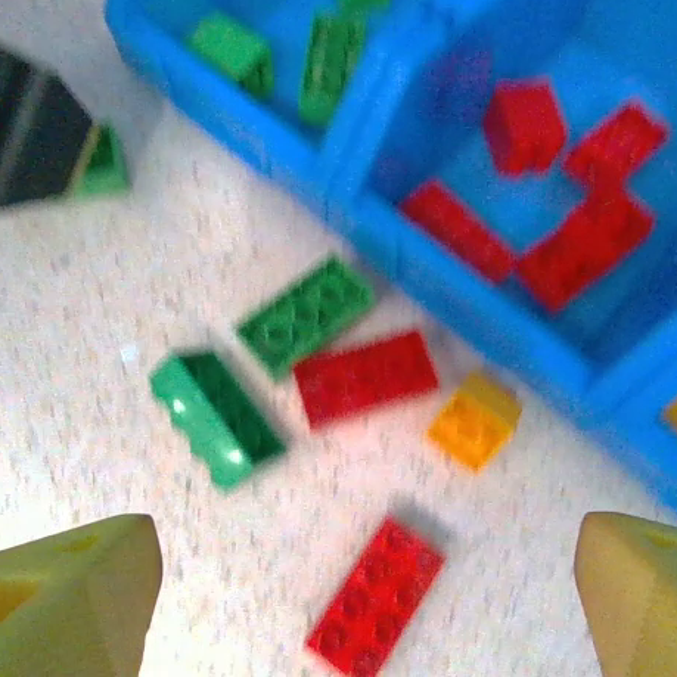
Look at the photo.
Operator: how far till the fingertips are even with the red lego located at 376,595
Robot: 9.9 cm from the fingertips.
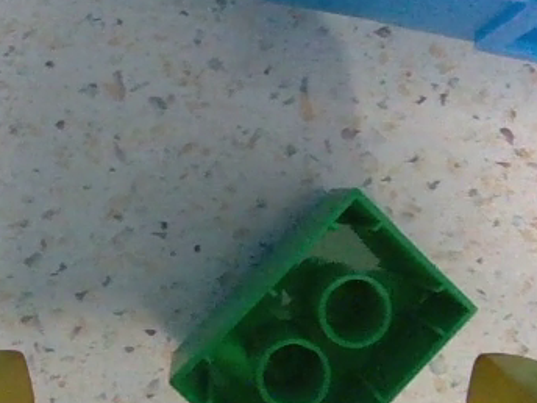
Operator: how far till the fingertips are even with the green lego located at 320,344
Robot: 2.2 cm from the fingertips.
